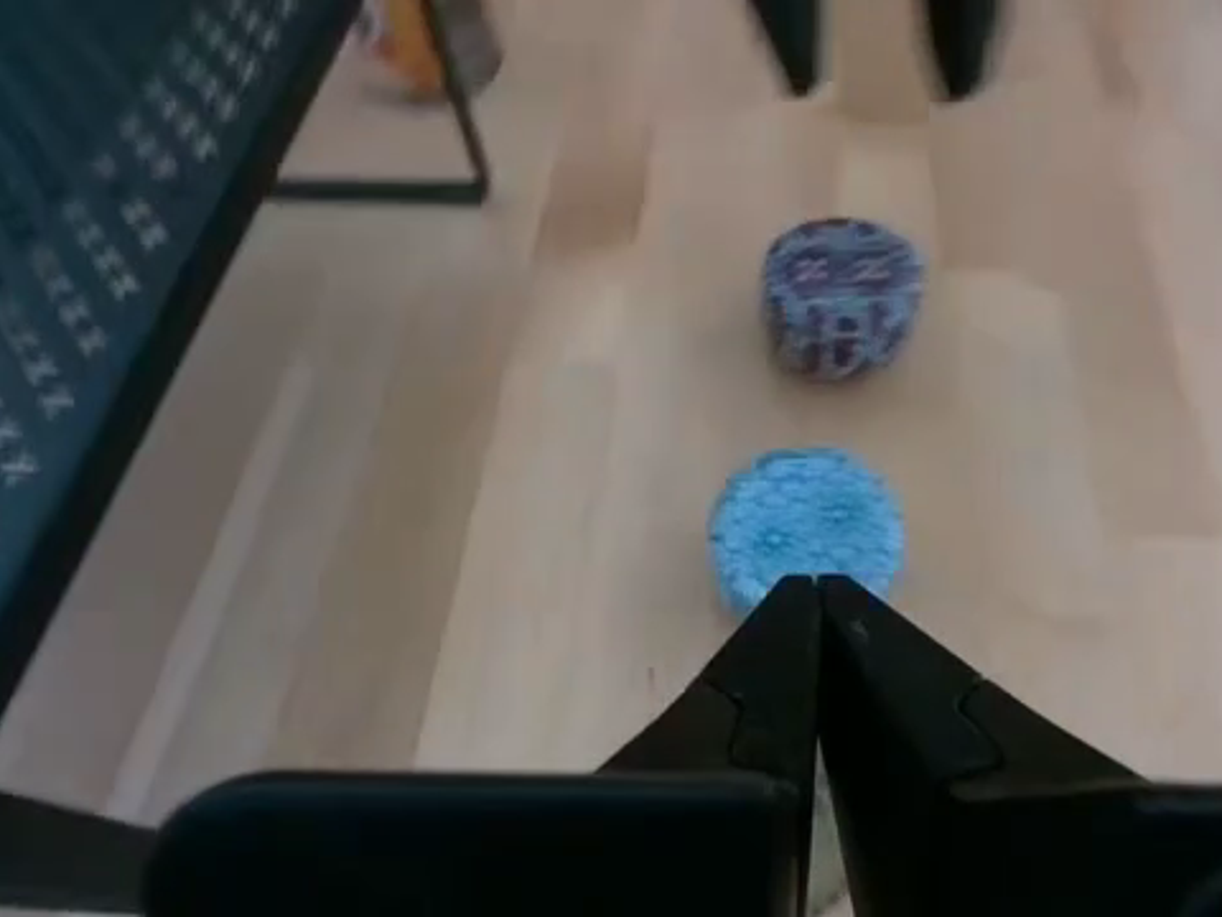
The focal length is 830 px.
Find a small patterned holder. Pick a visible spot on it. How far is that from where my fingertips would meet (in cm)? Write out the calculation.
Where the fingertips would meet: at (809, 612), depth ~ 11.0 cm
Small patterned holder: at (841, 266), depth ~ 31.8 cm
Forward = object depth - fingertip depth = 31.8 - 11.0 = 20.8 cm
Right of the fingertips ~ 3.2 cm
Down from the fingertips ~ -9.7 cm
Straight-line distance = sqrt(forward**2 + right**2 + down**2) = sqrt(20.8**2 + 3.2**2 + (-9.7)**2) = 23.2 cm
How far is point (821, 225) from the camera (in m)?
0.330
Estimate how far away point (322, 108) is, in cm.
43.7
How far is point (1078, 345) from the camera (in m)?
0.348
